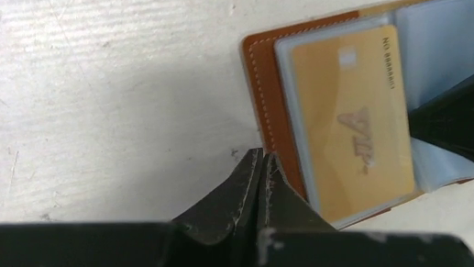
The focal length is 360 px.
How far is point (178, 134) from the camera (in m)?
0.15
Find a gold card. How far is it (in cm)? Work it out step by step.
Position in the image: (348, 80)
Endpoints: (341, 36), (374, 209)
Size in the image = sqrt((374 - 341)^2 + (209 - 36)^2) = 176 px
Real size ≈ 8.6 cm
Distance = focal length * real size / size in the image = 360 * 8.6 / 176 = 17.6 cm
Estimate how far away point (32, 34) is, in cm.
13.1
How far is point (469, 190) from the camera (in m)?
0.21
